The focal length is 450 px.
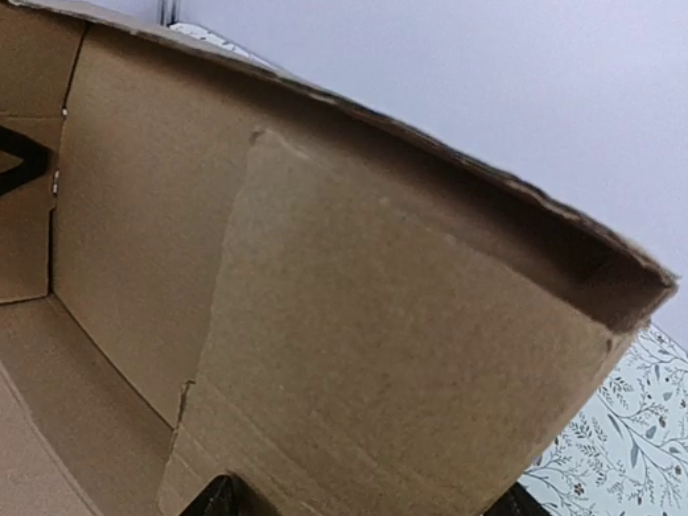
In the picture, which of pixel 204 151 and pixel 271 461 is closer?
pixel 271 461

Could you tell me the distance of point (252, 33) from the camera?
67.1 cm

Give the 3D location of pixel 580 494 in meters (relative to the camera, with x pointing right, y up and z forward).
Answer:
(0.257, -0.258, 0.398)

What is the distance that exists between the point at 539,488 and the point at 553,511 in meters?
0.03

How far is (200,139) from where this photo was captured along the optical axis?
156mm

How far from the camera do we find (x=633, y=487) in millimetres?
416

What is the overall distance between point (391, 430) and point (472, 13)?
0.55 meters

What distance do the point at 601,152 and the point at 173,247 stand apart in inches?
20.87

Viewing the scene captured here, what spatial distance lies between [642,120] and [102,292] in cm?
56.9

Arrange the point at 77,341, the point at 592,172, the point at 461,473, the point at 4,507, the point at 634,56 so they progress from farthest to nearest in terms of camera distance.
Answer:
the point at 592,172 > the point at 634,56 > the point at 77,341 > the point at 4,507 > the point at 461,473

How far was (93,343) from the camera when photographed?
0.23 metres

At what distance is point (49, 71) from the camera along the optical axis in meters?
0.18

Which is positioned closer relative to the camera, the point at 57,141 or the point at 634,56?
the point at 57,141

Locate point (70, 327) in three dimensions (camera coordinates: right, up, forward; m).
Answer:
(-0.165, -0.042, 0.236)

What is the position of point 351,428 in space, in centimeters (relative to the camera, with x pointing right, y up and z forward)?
(0.1, -3.1, 7.8)

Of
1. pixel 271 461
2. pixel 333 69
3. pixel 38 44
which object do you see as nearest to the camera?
pixel 271 461

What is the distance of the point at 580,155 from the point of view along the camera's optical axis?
51.9 cm

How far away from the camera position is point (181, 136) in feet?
0.53

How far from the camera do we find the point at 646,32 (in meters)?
0.38

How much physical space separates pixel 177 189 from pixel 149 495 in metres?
0.14

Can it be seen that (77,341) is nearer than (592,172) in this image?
Yes

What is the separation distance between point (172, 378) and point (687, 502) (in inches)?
25.33

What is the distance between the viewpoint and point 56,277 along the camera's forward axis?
243 millimetres
